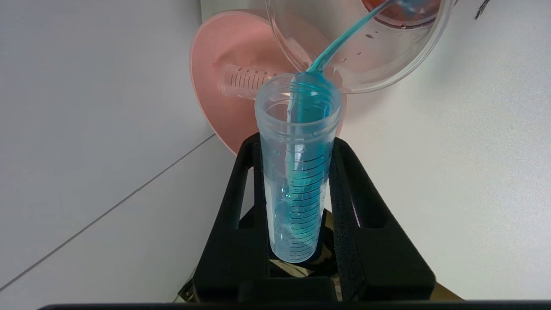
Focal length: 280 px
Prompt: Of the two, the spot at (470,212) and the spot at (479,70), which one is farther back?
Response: spot at (470,212)

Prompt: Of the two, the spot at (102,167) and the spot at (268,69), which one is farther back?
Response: spot at (102,167)

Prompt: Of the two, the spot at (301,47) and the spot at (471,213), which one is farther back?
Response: spot at (471,213)

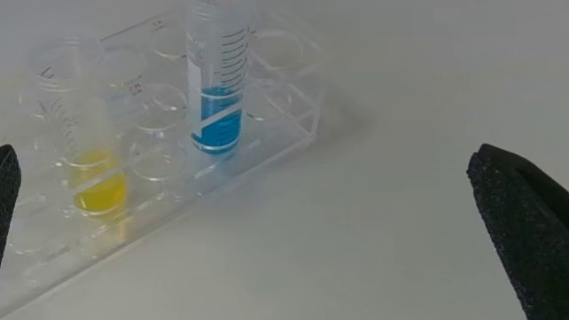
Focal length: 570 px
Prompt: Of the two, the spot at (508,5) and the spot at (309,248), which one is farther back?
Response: spot at (508,5)

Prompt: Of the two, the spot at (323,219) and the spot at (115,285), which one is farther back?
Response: spot at (323,219)

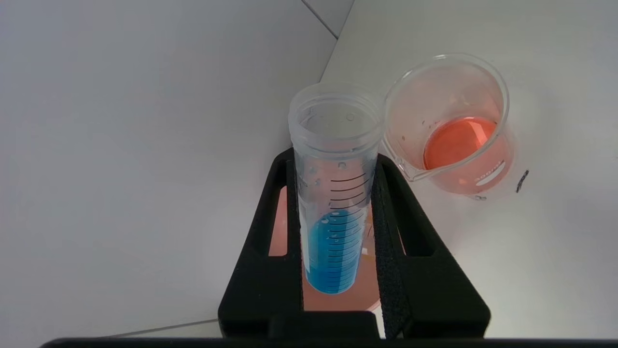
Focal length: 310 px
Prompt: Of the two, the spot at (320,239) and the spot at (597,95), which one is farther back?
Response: spot at (597,95)

